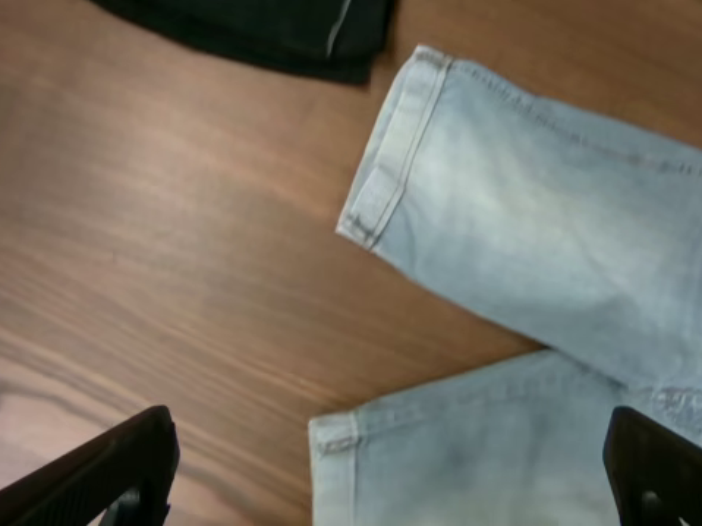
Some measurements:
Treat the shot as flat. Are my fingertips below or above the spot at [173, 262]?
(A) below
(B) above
(A) below
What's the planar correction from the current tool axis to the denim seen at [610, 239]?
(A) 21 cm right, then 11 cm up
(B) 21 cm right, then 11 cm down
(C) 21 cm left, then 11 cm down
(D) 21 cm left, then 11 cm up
(B) 21 cm right, then 11 cm down
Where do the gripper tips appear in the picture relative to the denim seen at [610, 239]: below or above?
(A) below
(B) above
(A) below
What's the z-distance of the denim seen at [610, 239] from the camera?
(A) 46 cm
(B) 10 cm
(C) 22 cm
(A) 46 cm
